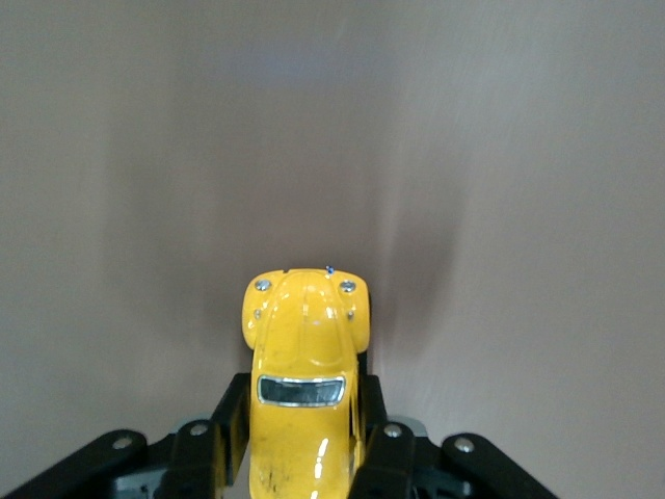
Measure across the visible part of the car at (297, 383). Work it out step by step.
Actual size ≈ 3.5 cm
Edge pixels: (251, 383), (357, 383)
Apparent size = 357 - 251 = 106 px
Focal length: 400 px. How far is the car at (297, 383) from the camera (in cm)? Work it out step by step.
Depth = focal length × actual size / apparent size = 400 × 3.5 / 106 = 13.2 cm
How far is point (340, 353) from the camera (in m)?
0.13
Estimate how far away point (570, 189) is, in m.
0.14
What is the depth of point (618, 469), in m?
0.16
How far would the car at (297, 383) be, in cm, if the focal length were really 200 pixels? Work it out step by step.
Depth = focal length × actual size / apparent size = 200 × 3.5 / 106 = 6.6 cm
